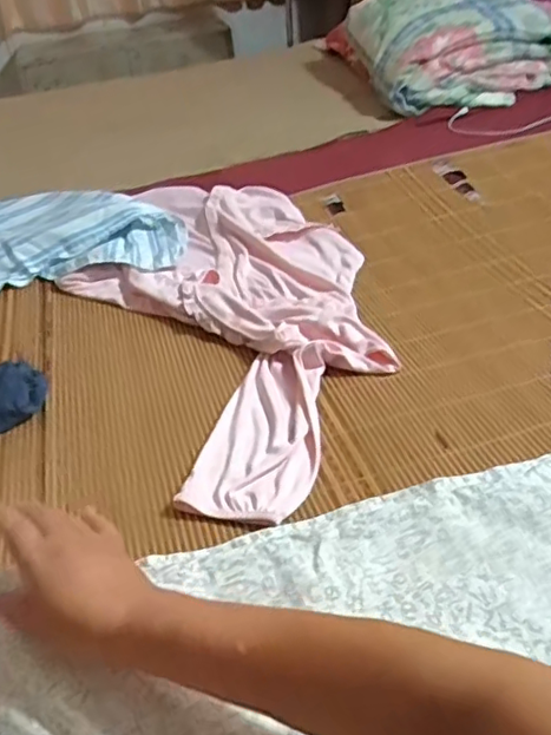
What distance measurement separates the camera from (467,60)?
5.027 feet

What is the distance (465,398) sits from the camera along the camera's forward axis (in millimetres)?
711

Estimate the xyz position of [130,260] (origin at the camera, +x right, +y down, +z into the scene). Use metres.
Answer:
(-0.218, -0.161, 1.020)

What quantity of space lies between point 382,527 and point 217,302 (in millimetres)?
429

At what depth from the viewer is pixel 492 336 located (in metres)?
0.795

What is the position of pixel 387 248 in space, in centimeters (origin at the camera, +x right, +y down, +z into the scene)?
(18.1, -19.2, 109.3)

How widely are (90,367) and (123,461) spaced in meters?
0.199

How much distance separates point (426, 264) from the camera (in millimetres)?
1038

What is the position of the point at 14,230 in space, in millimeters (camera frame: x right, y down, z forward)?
(-416, -218, 1084)

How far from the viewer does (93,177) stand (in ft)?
5.698

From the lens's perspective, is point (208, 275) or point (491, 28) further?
point (491, 28)

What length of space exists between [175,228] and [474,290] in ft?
1.572

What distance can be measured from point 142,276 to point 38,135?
1022 millimetres

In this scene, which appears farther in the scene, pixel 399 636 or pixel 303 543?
pixel 303 543

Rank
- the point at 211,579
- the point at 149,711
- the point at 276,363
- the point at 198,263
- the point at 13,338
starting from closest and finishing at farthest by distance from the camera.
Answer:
the point at 149,711 < the point at 211,579 < the point at 276,363 < the point at 13,338 < the point at 198,263

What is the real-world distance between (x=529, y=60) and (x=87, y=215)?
3.813 ft

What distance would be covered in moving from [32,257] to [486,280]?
683 mm

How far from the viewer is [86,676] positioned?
455mm

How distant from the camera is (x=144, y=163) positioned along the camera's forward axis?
1732 mm

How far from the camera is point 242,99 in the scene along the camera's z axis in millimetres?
1789

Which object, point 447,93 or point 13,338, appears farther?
point 447,93

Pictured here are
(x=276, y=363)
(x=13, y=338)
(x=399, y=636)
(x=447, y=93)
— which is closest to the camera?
(x=399, y=636)

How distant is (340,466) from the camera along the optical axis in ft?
2.157
